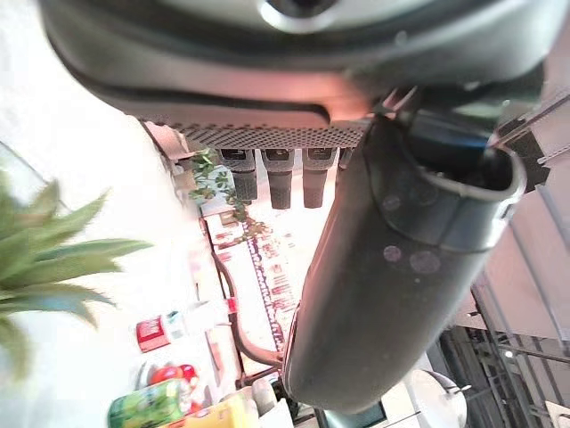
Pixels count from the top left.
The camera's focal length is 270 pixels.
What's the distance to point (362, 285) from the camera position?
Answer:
6.3 centimeters
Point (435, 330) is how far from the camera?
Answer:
6.8 centimeters
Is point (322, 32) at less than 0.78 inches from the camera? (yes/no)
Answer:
No
